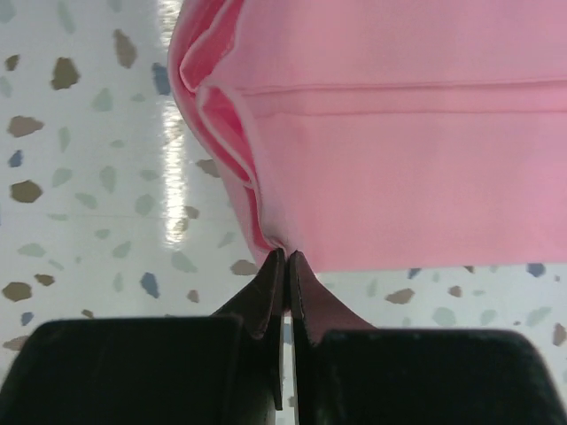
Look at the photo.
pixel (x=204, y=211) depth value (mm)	230
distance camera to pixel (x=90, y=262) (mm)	233
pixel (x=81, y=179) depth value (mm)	219
